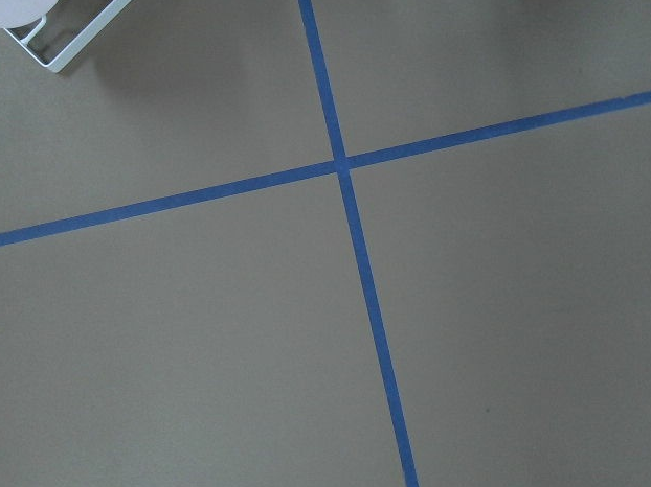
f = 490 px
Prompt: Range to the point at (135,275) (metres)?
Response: 0.393 m

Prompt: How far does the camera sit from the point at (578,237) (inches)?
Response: 15.6 in

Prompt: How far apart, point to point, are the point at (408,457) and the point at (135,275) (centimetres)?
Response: 26.8 cm

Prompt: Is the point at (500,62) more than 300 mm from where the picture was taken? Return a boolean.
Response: true

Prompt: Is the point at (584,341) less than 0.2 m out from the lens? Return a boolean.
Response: false

